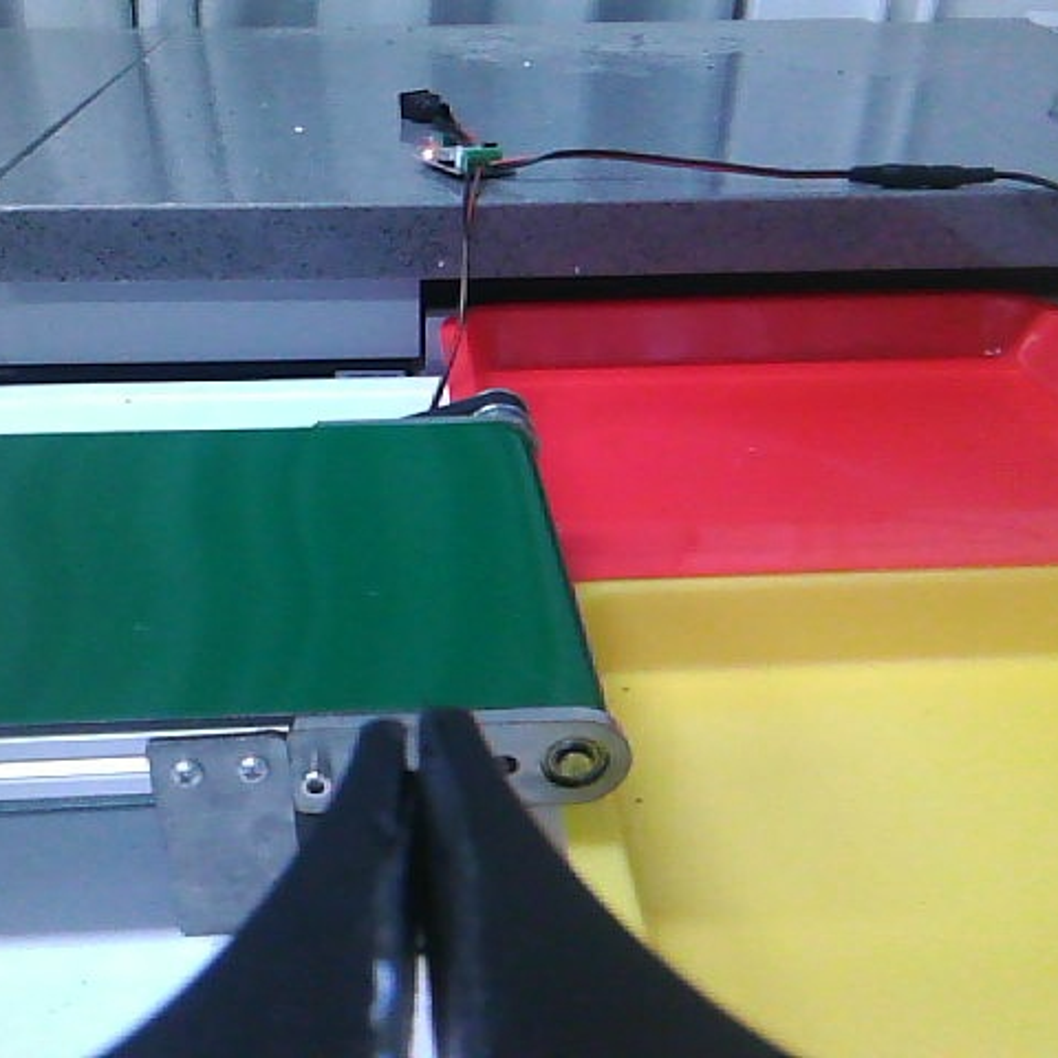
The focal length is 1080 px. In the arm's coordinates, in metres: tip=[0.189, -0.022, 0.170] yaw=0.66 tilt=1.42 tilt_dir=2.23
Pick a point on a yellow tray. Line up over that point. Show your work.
Yellow tray: pixel (858, 832)
Going straight down, the gripper lands: below the image
Error right in the image ≈ 0.125 m
Error up in the image ≈ 0.143 m
Image right, in the arm's axes = (cos(yaw), sin(yaw)) = (cos(0.66), sin(0.66)) = (0.790, 0.613)
Image up, in the arm's axes = (-sin(yaw), cos(yaw)) = (-0.613, 0.790)
Move = error right × image right + error up × image up = 0.125 × (0.790, 0.613) + 0.143 × (-0.613, 0.790) = (0.011, 0.190) m
Goal = tip + move = (0.189, -0.022) + (0.011, 0.190) = (0.200, 0.168) m
Distance to move = √(0.011² + 0.190²) = 0.190 m
Already lined up (within 0.02 m)? 0.190 ≥ 0.02, so no
